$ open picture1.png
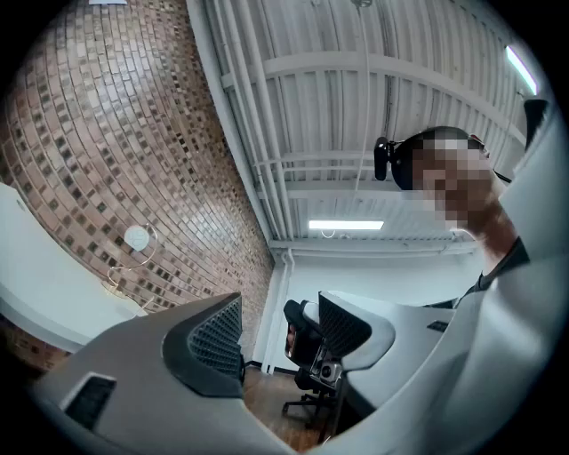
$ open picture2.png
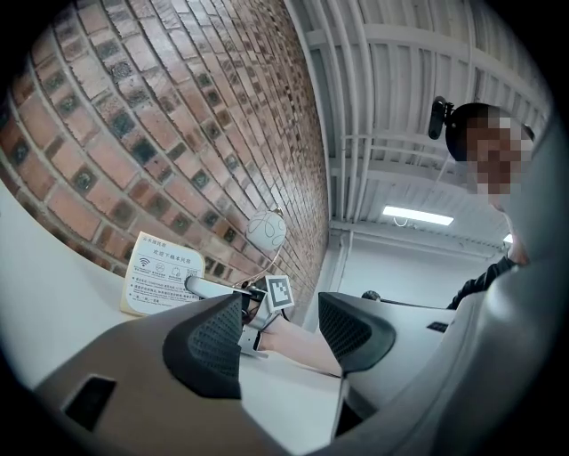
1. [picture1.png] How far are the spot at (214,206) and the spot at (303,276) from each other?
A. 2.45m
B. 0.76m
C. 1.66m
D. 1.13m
A. 2.45m
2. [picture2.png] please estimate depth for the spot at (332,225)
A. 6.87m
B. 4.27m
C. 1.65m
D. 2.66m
D. 2.66m
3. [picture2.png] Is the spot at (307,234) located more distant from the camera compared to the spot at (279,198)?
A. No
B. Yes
B. Yes
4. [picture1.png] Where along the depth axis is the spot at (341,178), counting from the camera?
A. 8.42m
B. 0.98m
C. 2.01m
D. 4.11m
C. 2.01m
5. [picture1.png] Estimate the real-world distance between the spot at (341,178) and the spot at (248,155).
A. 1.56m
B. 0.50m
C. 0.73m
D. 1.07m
A. 1.56m
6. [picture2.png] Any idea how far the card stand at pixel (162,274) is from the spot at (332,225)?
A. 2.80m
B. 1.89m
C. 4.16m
A. 2.80m
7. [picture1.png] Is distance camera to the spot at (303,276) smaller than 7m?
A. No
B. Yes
B. Yes
